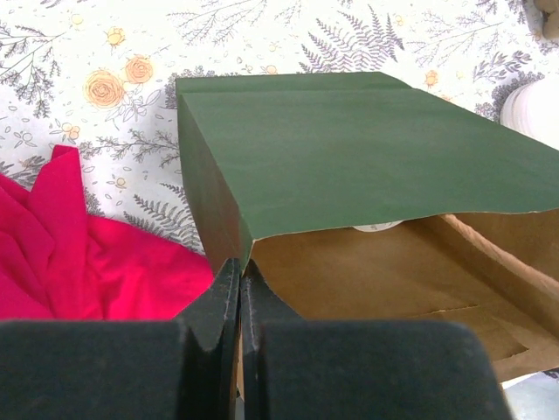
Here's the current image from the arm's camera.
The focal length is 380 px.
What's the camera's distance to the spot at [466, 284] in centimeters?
Approx. 28.3 centimeters
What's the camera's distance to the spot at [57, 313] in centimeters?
Approx. 31.1 centimeters
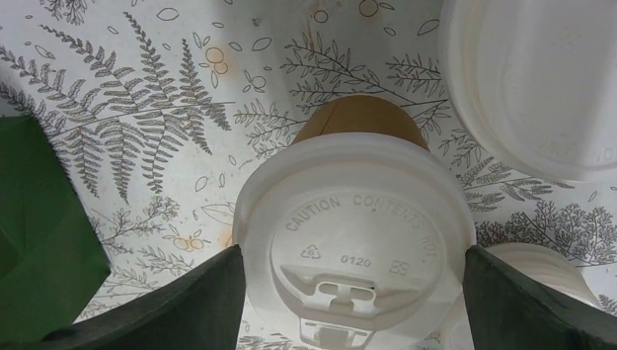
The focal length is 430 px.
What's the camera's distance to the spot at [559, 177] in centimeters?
Approx. 12.2 centimeters
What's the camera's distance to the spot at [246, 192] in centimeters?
Approx. 13.5 centimeters
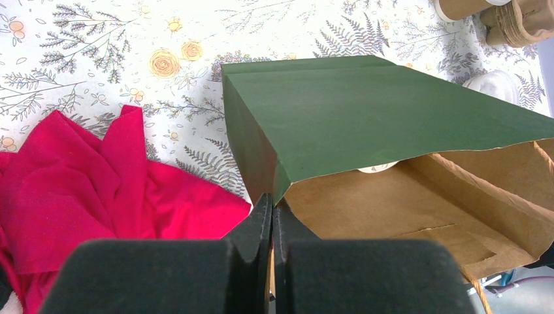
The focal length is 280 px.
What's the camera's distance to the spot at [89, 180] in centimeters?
Approx. 30.4 centimeters
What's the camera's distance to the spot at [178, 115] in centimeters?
Approx. 36.3 centimeters
